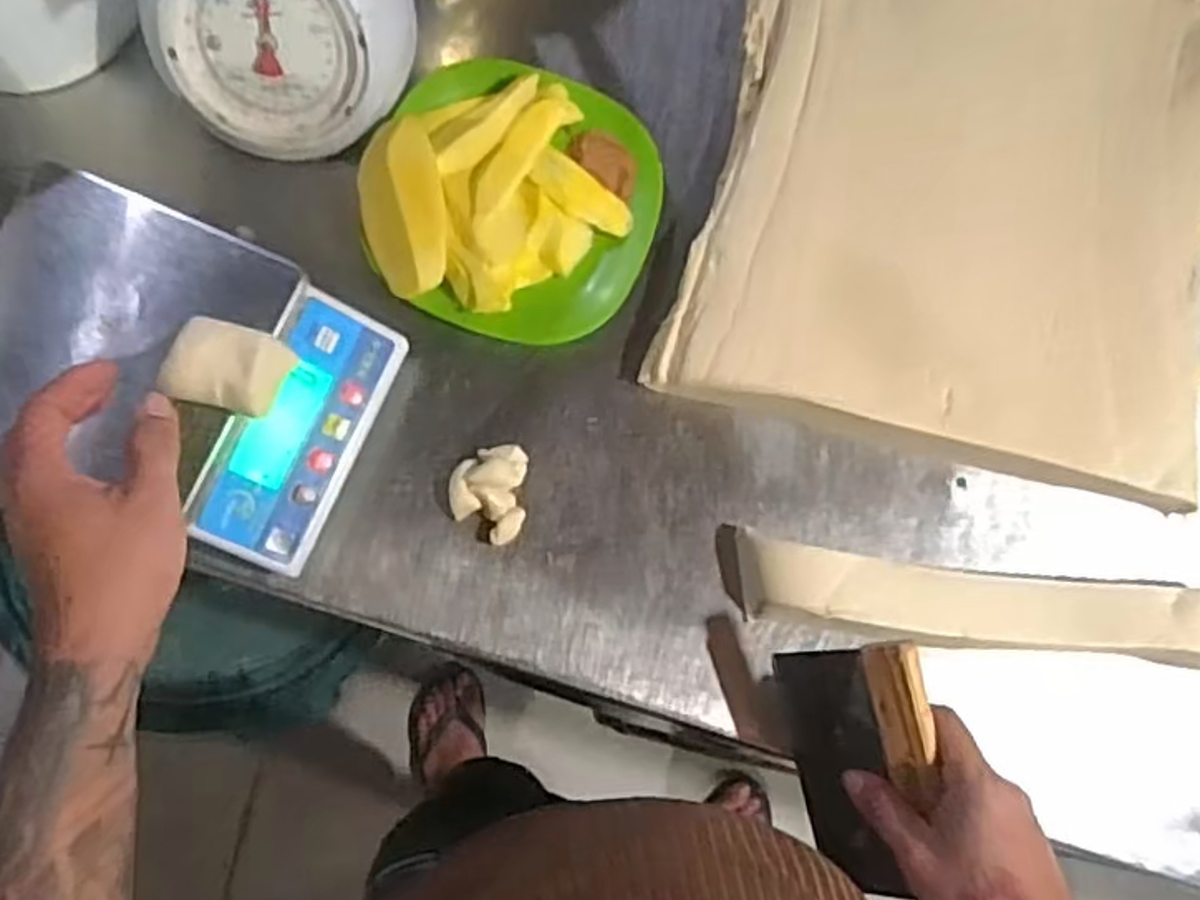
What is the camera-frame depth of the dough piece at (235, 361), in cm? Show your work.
Opposite edges: (166, 354), (284, 380)
Real size across the line of sight ~ 6.8 cm
Size in pixels = sqrt((284 - 166)**2 + (380 - 354)**2) = 121 px
Focal length ~ 930 px
Distance = focal length * real size / size in pixels = 930 * 6.8 / 121 = 52.3 cm
